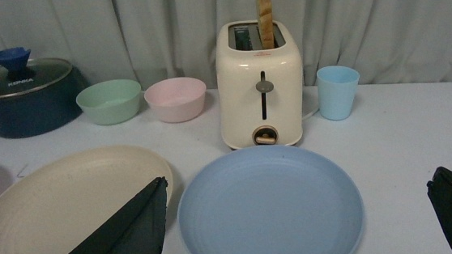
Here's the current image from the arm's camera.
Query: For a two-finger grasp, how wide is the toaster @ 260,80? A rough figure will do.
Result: 12 cm
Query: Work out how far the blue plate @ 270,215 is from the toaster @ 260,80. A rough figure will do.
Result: 18 cm
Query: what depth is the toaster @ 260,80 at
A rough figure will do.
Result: 45 cm
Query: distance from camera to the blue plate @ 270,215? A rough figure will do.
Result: 41 cm
